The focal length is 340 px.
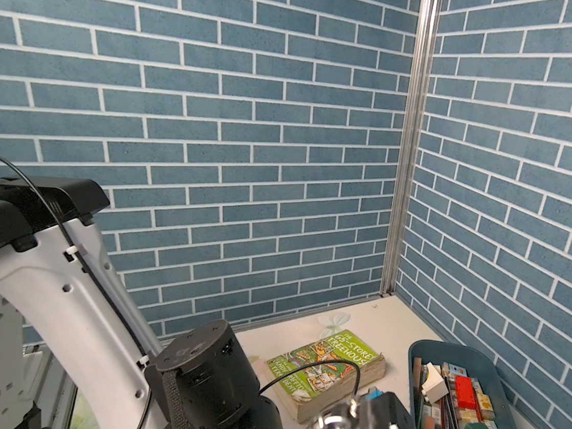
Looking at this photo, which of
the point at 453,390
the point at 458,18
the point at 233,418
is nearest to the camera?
the point at 233,418

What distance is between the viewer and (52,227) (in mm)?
301

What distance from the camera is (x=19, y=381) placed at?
0.418 m

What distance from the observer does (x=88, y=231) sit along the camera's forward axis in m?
0.321

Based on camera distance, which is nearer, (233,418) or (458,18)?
(233,418)

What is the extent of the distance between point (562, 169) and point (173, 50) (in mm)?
693

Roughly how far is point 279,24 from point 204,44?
14.7cm

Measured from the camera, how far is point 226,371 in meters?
0.277

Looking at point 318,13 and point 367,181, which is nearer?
point 318,13

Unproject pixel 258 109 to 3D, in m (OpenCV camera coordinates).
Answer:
(-0.049, -0.198, 0.732)

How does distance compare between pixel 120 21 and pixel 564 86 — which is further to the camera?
pixel 120 21

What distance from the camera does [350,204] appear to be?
878 millimetres

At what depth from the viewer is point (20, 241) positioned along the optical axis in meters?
0.294

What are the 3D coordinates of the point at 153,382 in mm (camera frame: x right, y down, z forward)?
(-100, 124, 294)

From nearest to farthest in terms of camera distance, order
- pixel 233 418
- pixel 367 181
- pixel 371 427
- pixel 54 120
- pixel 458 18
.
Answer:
1. pixel 371 427
2. pixel 233 418
3. pixel 54 120
4. pixel 458 18
5. pixel 367 181

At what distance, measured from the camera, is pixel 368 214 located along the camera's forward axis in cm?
90.6

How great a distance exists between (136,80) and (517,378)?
874 millimetres

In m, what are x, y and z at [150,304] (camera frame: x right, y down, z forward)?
(-0.277, 0.179, 0.797)

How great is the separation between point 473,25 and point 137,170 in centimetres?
71.5

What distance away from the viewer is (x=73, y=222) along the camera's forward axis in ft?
1.019

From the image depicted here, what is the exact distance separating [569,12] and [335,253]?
66.5 centimetres

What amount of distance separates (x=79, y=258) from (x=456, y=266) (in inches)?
28.05

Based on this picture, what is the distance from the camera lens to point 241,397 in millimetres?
279
